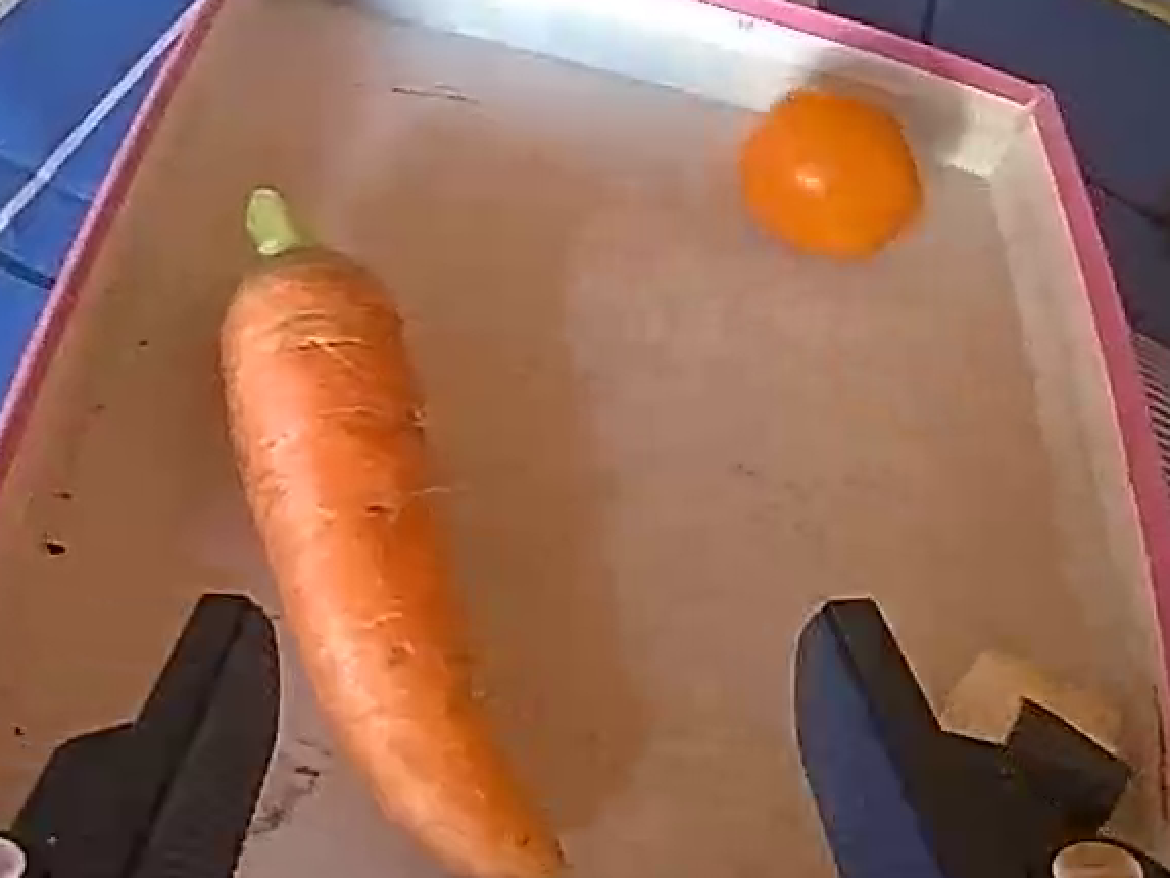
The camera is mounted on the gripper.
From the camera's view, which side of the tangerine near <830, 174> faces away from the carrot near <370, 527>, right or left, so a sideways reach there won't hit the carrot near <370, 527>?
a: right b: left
a
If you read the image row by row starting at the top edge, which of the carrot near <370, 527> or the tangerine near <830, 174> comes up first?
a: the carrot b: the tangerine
b
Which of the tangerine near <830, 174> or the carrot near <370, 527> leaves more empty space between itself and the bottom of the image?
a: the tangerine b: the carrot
a
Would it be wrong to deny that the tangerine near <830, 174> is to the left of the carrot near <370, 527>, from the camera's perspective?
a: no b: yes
a
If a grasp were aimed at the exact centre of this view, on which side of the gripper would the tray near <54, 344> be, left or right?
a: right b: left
b
